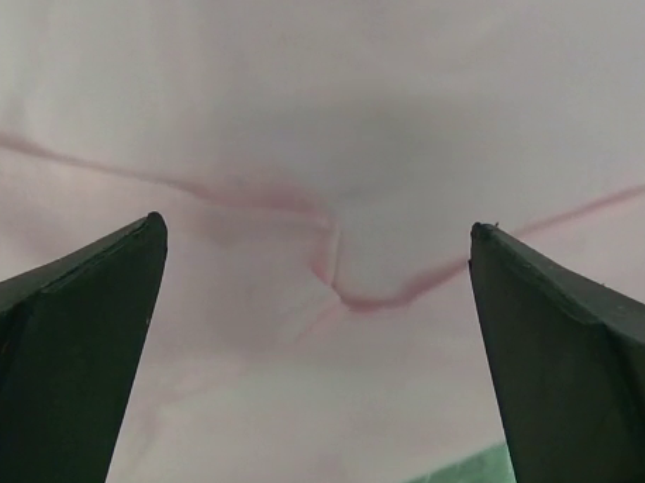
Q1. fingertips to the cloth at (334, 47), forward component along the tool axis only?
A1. about 11.5 cm

